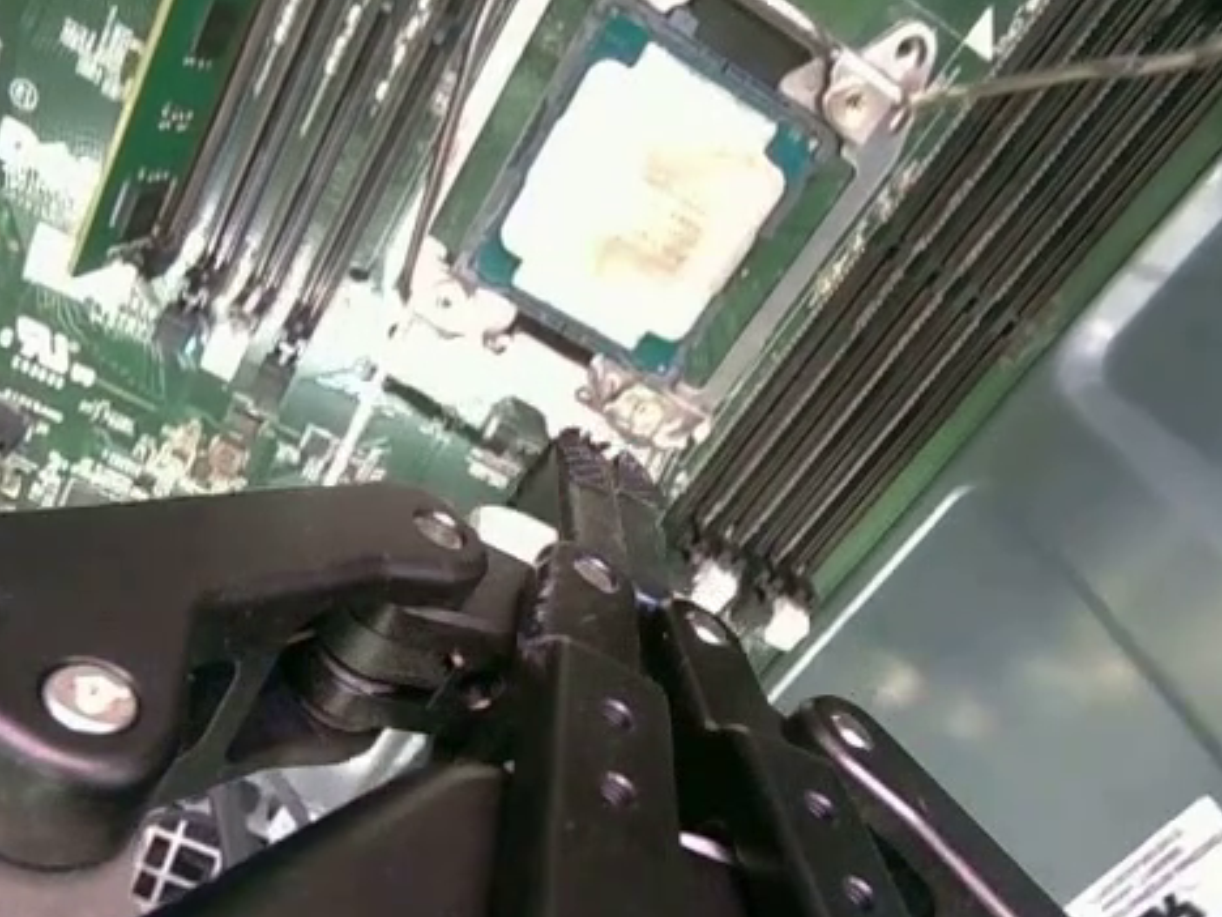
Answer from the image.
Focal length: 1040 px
| depth of the cpu | 19 cm |
| the cpu real width | 4 cm |
| the locking lever observed depth | 19 cm |
